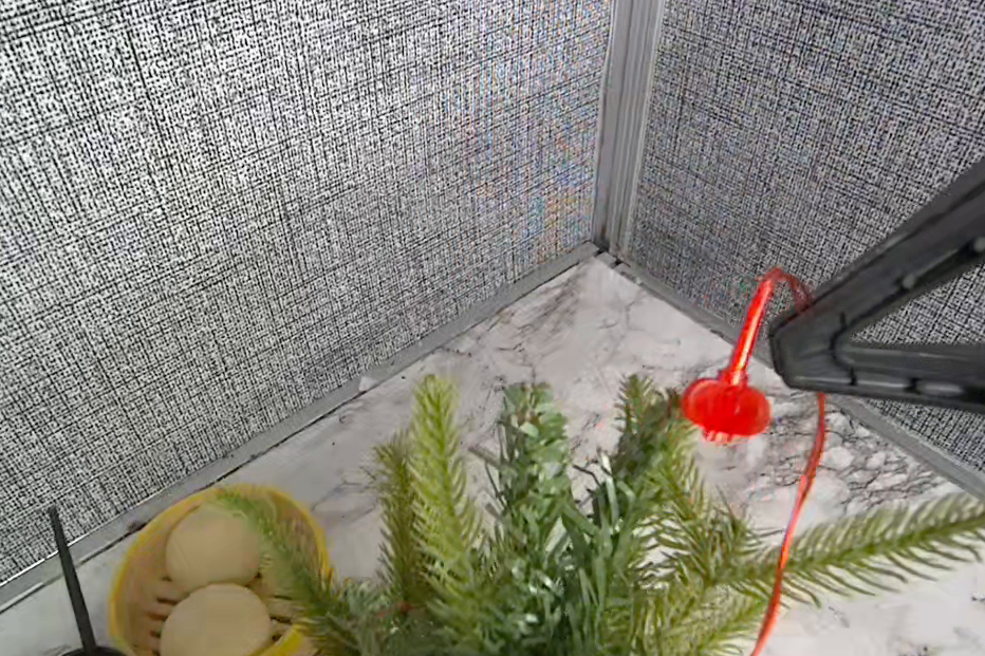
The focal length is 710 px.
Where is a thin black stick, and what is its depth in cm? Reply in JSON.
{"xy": [68, 568], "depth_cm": 43.1}
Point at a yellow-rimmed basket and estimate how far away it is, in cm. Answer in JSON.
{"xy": [146, 595], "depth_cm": 54.6}
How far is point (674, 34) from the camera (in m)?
0.707
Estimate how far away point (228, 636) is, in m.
0.494
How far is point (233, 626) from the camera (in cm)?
50.0
